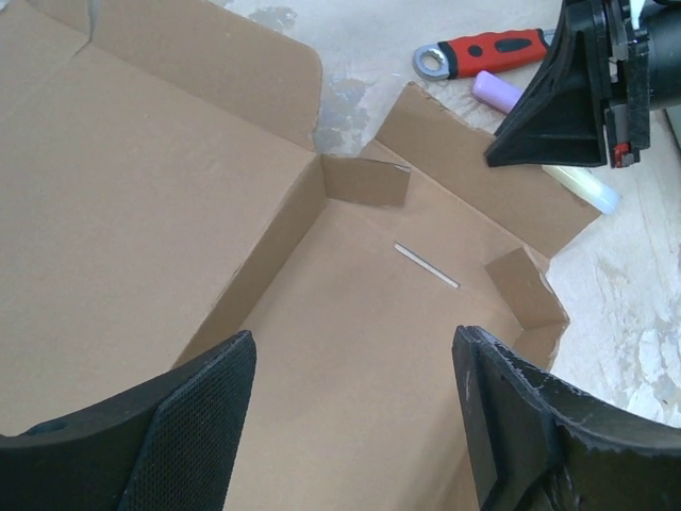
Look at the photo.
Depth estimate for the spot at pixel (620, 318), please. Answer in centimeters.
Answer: 36.3 cm
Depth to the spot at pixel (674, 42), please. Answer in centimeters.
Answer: 21.3 cm
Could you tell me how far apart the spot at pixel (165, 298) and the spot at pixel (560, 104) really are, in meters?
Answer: 0.255 m
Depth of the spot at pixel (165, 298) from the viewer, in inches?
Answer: 10.3 in
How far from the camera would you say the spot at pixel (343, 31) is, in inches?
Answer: 15.3 in
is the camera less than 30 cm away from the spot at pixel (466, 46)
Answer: No
